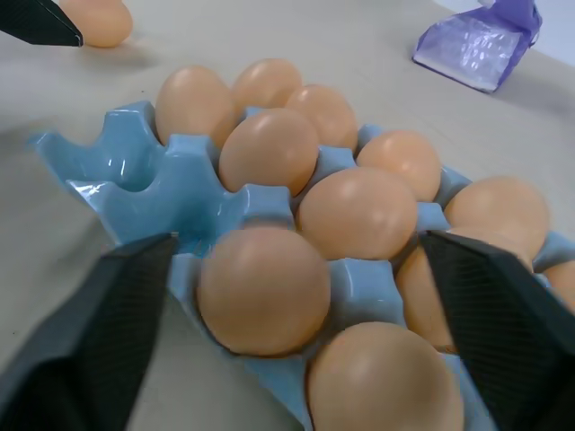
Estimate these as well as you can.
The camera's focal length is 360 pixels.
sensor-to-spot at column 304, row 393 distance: 4 inches
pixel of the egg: column 264, row 288
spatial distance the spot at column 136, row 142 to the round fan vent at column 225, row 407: not in this picture
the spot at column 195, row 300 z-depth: 4 inches
